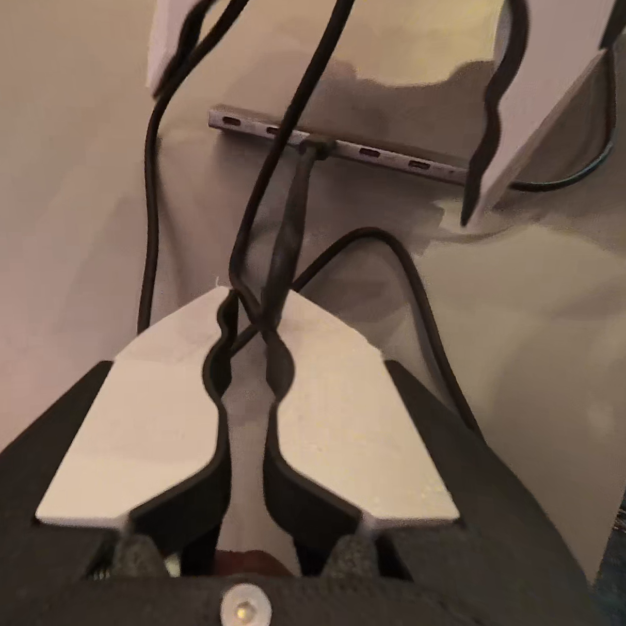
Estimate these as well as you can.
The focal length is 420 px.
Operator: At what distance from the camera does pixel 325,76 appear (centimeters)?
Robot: 22.1 cm
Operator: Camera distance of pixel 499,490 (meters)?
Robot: 0.071 m
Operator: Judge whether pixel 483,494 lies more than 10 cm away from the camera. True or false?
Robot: false
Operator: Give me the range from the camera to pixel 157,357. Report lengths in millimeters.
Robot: 90 mm
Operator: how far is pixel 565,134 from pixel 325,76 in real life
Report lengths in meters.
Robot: 0.122 m
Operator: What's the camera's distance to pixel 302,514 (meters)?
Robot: 0.069 m
